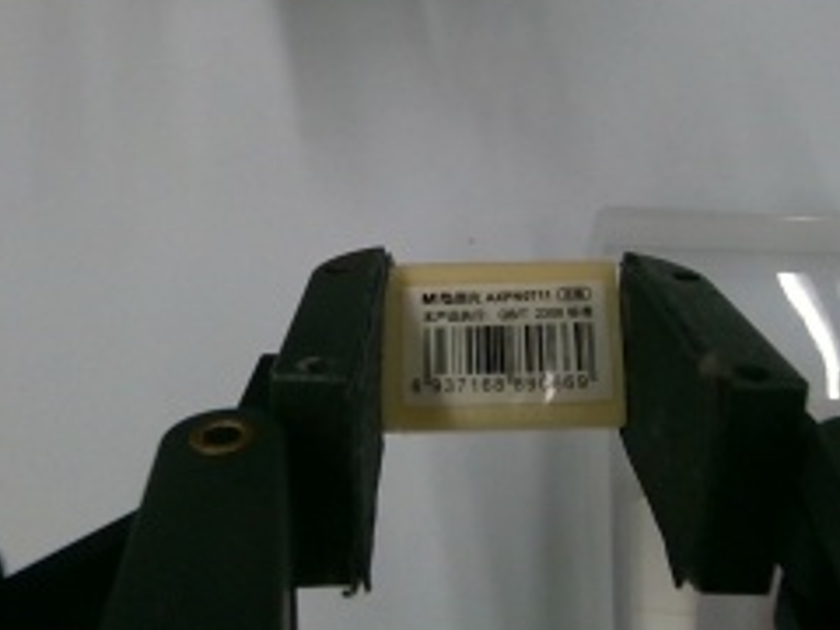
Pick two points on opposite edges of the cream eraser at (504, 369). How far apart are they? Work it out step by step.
True size ≈ 1.9 cm
Opposite edges: (504, 264), (504, 428)
Size in the image = 428 - 264 = 164 px
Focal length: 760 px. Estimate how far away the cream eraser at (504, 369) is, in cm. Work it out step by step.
Depth = focal length · true size / size in the image = 760 · 1.9 / 164 = 8.8 cm
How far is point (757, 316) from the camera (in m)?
0.182
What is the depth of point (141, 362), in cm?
18.4
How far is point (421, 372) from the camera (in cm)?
8.8
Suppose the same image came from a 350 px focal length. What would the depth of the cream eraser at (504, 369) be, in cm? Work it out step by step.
Depth = focal length · true size / size in the image = 350 · 1.9 / 164 = 4.1 cm
